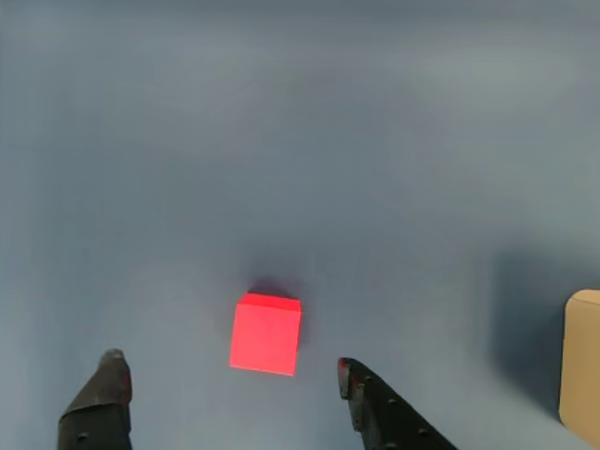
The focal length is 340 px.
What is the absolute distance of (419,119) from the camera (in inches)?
8.65

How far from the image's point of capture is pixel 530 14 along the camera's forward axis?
0.221 m

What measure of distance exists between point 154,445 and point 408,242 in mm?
207

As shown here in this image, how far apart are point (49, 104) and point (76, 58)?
0.113 feet

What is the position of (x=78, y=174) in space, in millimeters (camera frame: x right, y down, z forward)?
(-145, -33, 210)

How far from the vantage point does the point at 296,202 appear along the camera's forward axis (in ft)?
0.709

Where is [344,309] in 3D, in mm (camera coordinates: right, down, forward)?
(27, 54, 216)

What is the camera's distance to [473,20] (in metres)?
0.220

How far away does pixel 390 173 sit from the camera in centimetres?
21.9

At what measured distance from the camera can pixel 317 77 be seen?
0.713ft

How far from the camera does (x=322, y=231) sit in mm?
216

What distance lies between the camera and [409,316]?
8.56 inches

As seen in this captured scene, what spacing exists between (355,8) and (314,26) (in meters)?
0.028

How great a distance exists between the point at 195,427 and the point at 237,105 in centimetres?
20.7
